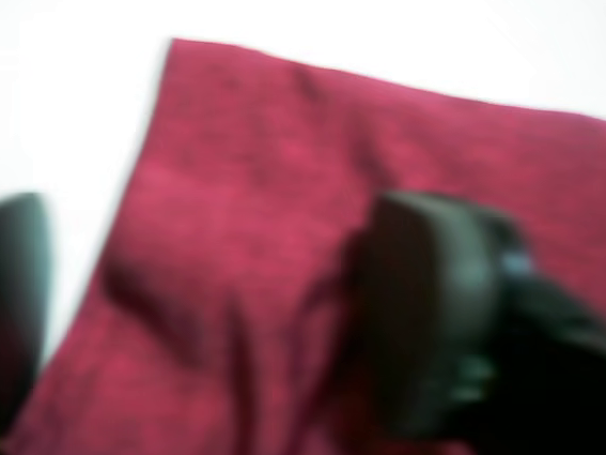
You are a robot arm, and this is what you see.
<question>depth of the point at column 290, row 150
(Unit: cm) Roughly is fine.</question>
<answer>around 13 centimeters</answer>
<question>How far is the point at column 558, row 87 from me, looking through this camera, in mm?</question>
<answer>around 142 millimeters</answer>
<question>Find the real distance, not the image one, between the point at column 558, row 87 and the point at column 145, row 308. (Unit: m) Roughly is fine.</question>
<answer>around 0.10 meters</answer>
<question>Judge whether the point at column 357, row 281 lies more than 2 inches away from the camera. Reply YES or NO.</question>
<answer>YES</answer>
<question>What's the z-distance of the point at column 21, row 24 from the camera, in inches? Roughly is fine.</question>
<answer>around 5 inches</answer>
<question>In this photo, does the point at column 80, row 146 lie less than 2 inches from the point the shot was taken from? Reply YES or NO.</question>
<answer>NO</answer>
